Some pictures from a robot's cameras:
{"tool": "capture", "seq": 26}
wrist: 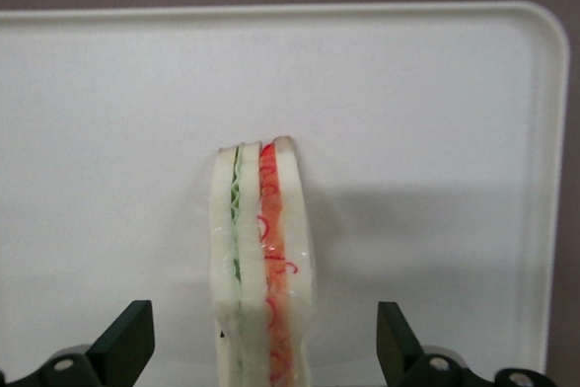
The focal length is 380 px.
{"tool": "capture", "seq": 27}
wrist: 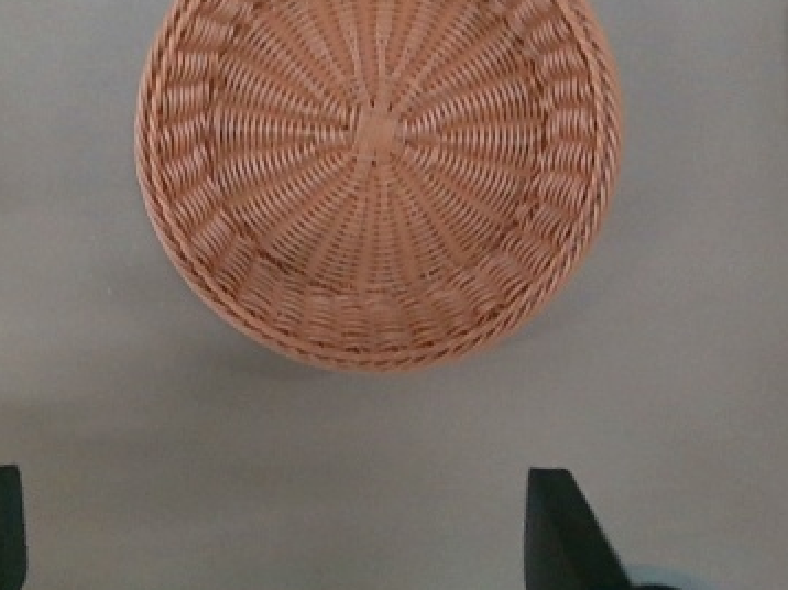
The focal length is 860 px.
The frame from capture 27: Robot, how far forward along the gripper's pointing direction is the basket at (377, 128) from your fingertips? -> 0.405 metres
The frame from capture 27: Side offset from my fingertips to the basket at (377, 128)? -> Right 0.036 metres
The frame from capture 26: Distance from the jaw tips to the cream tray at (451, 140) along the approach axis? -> 0.087 metres
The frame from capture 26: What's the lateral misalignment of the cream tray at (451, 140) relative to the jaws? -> Right 0.109 metres
